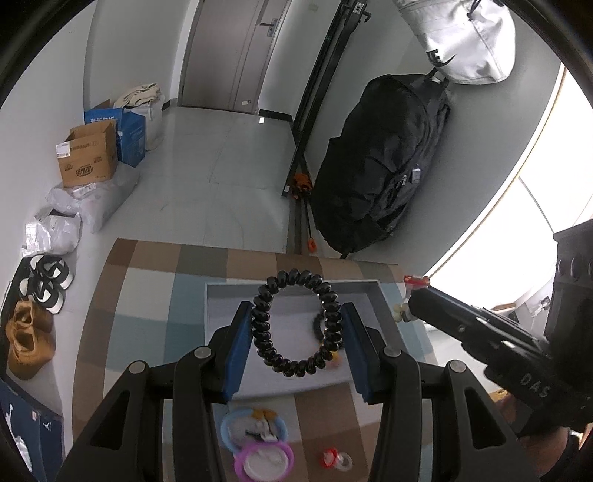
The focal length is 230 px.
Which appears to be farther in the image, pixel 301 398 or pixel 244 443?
pixel 301 398

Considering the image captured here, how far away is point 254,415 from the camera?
0.160 m

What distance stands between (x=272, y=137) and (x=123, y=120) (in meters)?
1.176

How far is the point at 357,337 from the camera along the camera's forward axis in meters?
0.086

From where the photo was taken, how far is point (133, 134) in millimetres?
822

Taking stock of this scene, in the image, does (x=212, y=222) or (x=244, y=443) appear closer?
(x=244, y=443)

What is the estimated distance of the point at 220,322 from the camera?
21.6cm

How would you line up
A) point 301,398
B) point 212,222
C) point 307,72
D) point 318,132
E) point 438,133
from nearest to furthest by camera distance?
point 301,398
point 438,133
point 212,222
point 318,132
point 307,72

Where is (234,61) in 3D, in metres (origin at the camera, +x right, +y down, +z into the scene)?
(-0.579, -1.808, 1.530)

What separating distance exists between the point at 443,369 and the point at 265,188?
45.72 inches

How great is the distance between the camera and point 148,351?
0.173 m

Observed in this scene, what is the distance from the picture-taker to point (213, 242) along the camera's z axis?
820mm

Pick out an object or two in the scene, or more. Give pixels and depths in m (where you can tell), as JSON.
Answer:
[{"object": "light blue hoop", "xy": [252, 426]}, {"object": "small red-topped ring", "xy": [333, 458]}, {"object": "black beaded bracelet", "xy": [295, 323]}, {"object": "purple hoop", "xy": [264, 462]}, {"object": "shallow grey rectangular tray", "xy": [219, 297], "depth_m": 0.197}]

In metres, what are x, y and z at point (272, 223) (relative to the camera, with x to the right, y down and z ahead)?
(-0.099, -0.130, 0.984)

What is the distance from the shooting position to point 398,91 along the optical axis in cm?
32.6

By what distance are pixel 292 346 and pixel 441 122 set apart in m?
0.467

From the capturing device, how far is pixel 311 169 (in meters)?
1.253

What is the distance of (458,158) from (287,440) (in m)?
0.509
